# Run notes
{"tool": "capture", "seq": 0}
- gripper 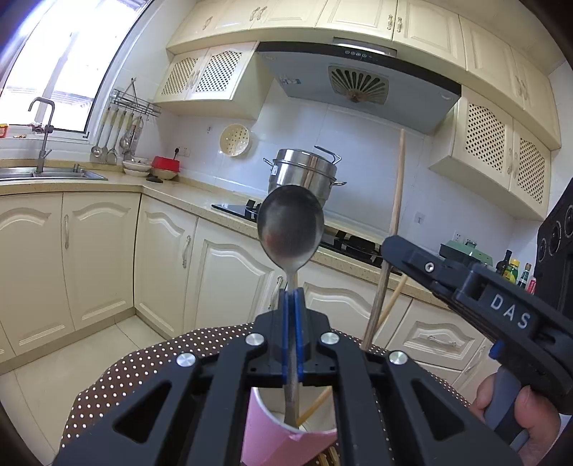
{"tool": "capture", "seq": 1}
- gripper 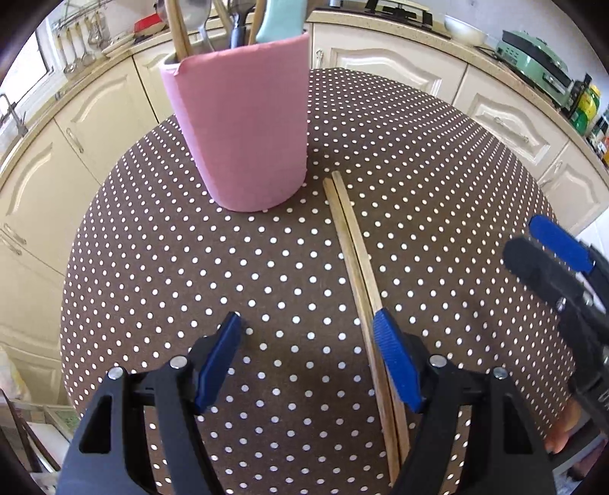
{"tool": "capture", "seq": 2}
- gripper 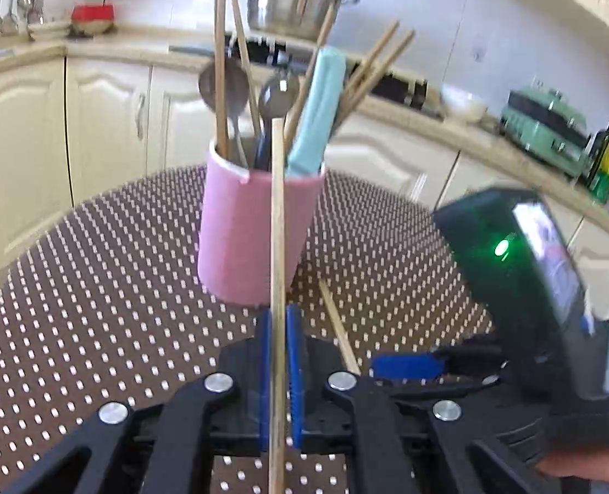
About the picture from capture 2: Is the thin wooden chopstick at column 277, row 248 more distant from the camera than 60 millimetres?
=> yes
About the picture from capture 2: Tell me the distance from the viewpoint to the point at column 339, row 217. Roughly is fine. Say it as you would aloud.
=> four hundred nine millimetres
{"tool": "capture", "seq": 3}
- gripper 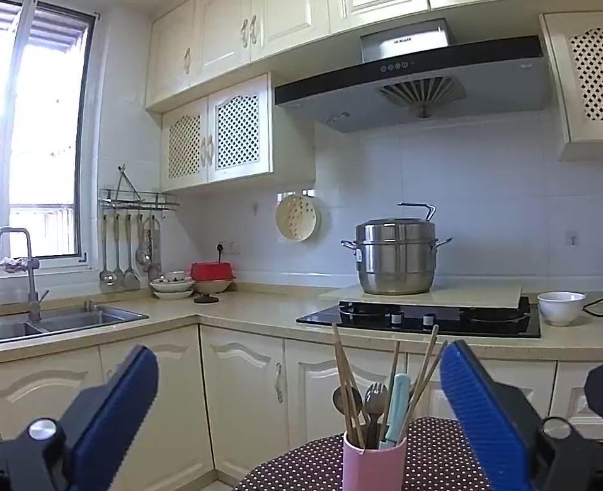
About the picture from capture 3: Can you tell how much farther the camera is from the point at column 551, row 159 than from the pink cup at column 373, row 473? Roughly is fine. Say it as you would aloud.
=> seven hundred ninety millimetres
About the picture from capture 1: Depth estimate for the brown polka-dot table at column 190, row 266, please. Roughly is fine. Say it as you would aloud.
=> one hundred thirty-seven millimetres
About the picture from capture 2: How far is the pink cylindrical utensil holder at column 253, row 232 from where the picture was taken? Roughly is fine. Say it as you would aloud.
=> two hundred sixteen millimetres
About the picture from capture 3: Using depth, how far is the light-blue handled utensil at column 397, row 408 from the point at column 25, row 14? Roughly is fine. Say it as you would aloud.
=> two thousand one hundred seventy-seven millimetres
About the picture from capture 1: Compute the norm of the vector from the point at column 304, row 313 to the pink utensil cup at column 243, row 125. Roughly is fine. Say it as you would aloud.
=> one hundred one millimetres
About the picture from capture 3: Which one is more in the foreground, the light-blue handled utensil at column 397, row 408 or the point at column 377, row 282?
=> the light-blue handled utensil at column 397, row 408
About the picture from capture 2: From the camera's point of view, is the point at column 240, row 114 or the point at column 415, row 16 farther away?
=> the point at column 415, row 16
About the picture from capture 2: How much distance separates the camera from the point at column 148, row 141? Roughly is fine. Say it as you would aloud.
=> eight hundred ninety-two millimetres
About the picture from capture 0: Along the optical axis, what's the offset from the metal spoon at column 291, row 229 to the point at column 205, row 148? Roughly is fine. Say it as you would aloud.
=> one thousand two hundred seventy-eight millimetres
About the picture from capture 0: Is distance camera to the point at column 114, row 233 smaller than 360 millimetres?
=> no
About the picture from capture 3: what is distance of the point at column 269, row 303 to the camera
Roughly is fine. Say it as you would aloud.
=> one thousand six hundred thirty-six millimetres
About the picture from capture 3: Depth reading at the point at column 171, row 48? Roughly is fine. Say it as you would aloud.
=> one thousand seven hundred fifty-two millimetres
